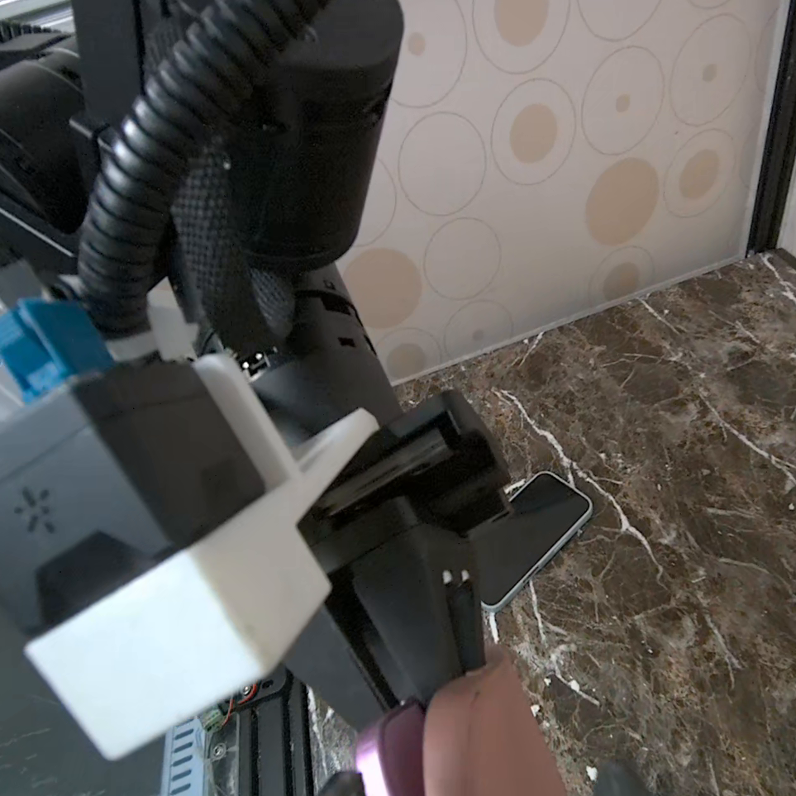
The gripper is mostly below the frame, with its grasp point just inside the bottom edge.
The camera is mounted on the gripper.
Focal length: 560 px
The depth of the pink phone case located at column 494, row 785 is 127 mm.
The lateral shift required before the jaws line up with the pink phone case located at column 494, row 785 is 4 mm to the right.
